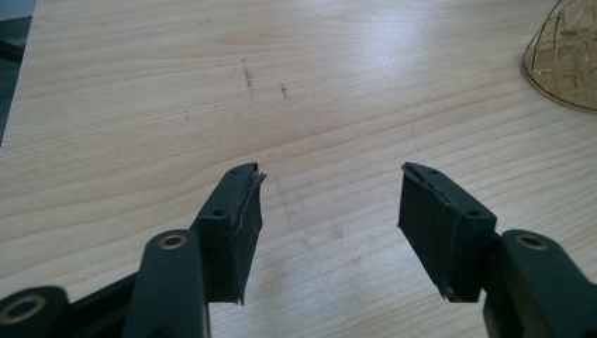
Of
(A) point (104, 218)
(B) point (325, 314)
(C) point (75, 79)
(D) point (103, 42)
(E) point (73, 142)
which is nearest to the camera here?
(B) point (325, 314)

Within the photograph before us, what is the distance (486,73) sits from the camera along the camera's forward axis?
209 millimetres

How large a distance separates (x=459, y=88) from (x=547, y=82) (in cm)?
5.6

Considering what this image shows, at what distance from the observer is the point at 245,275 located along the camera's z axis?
86 mm

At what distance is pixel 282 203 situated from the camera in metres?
0.158

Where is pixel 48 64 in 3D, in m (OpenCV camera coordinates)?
(-0.178, -0.075, 0.216)

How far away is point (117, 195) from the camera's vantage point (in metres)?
0.161

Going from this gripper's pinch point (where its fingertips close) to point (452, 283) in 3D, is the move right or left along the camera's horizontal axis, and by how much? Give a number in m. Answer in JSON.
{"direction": "right", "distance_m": 0.028}

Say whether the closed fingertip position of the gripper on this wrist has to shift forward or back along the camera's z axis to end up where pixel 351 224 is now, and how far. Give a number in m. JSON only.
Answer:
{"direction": "forward", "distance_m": 0.038}

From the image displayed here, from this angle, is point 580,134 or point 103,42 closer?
point 580,134

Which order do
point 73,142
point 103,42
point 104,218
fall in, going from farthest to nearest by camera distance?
1. point 103,42
2. point 73,142
3. point 104,218

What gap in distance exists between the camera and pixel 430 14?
24.7 cm

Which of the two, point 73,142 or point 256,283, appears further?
point 73,142

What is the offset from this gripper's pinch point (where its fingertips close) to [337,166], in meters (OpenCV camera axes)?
(0.012, -0.009, 0.056)

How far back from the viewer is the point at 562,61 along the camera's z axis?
0.650ft

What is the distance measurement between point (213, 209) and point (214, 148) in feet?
0.349

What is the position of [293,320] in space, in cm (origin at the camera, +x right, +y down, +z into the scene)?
(-0.2, 6.4, 12.9)

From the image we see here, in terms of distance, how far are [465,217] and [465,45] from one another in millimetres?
208

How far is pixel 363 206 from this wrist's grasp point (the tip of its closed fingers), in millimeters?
50

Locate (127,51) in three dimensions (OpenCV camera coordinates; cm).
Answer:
(-12.6, -8.6, 22.2)

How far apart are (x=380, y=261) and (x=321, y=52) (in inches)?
5.95

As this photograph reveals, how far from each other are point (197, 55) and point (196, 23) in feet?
0.132

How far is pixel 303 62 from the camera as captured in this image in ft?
0.706

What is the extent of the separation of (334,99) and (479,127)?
90 millimetres

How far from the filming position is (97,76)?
0.685 feet

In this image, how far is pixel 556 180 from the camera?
0.164 m

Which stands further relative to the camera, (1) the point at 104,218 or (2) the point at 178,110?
(2) the point at 178,110
